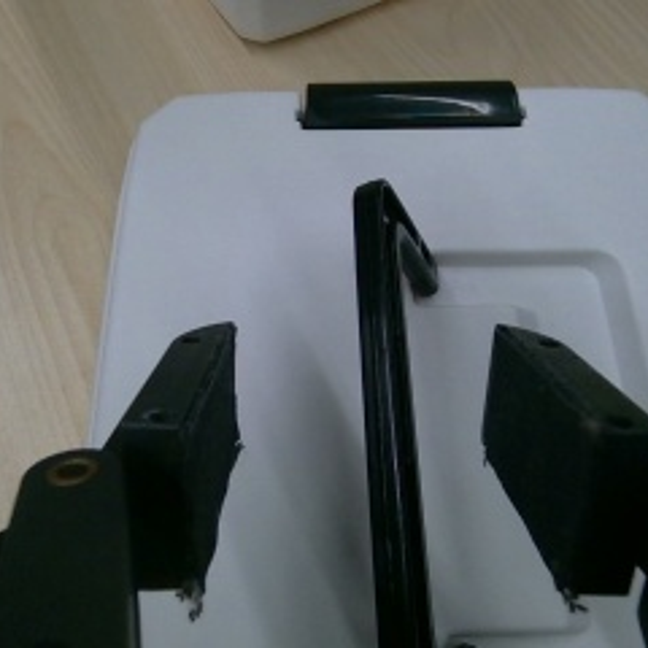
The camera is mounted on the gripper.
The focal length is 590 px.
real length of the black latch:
67 mm.
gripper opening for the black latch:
15 mm.
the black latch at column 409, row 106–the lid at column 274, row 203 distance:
52 mm.
